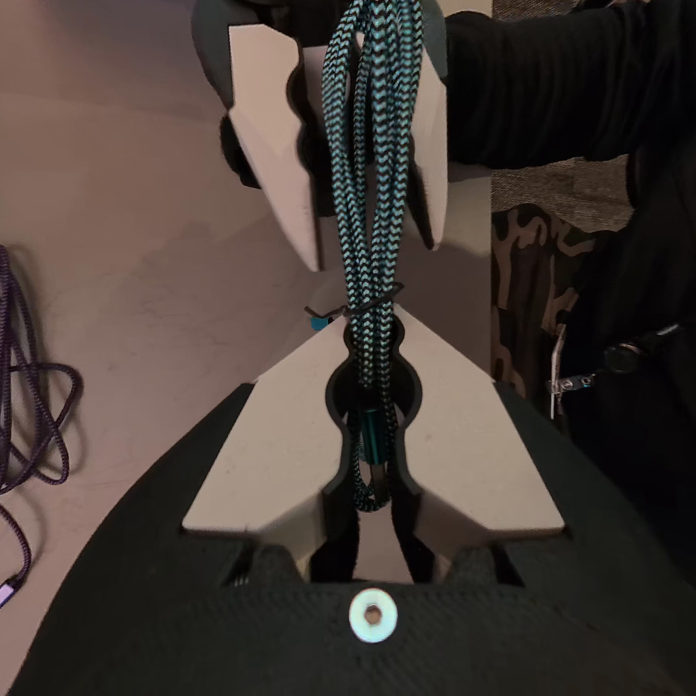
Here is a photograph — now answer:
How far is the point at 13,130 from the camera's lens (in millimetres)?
283

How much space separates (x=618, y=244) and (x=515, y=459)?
1.136ft

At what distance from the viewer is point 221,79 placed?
14.1 cm

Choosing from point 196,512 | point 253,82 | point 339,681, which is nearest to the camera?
point 339,681

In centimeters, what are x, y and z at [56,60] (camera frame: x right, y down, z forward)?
(-20.3, -20.1, 28.8)

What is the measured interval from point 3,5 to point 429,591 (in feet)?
1.399

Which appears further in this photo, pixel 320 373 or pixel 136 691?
pixel 320 373

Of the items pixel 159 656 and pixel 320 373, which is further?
pixel 320 373

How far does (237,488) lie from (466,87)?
0.333m

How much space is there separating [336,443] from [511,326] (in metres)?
0.384

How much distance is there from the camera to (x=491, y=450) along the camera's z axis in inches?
2.95

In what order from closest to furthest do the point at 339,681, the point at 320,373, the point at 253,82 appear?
the point at 339,681 < the point at 320,373 < the point at 253,82

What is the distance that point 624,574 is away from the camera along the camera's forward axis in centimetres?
5.4

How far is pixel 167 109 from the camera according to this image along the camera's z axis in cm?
30.3

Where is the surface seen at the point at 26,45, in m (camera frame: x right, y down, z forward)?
(-0.220, -0.208, 0.284)

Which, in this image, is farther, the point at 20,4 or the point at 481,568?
the point at 20,4

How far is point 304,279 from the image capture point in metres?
0.327

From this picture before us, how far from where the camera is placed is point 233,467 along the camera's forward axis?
0.247 feet

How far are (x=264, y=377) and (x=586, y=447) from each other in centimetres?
37.5

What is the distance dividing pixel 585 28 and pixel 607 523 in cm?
40.2

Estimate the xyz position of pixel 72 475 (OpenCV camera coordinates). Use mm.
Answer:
(-196, 93, 292)

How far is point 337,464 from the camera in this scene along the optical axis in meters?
0.074

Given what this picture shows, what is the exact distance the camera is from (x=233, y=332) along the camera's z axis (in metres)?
0.315
